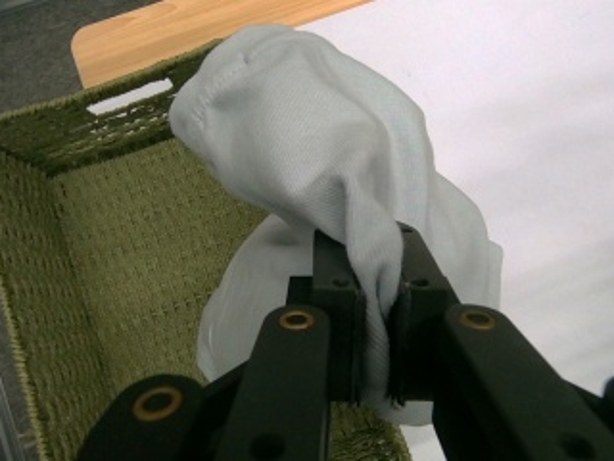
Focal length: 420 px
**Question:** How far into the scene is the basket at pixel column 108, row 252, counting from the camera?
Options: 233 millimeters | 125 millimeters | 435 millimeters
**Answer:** 435 millimeters

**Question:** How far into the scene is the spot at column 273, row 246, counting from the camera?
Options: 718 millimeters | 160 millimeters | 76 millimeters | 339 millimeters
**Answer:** 160 millimeters

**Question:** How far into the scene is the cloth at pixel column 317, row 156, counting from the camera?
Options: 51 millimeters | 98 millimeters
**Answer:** 98 millimeters

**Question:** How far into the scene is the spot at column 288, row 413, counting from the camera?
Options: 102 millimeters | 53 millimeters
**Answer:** 53 millimeters

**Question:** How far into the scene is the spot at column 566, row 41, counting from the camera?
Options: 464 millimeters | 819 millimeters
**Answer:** 464 millimeters

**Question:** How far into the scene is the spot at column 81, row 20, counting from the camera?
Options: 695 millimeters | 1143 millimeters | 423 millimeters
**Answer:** 1143 millimeters

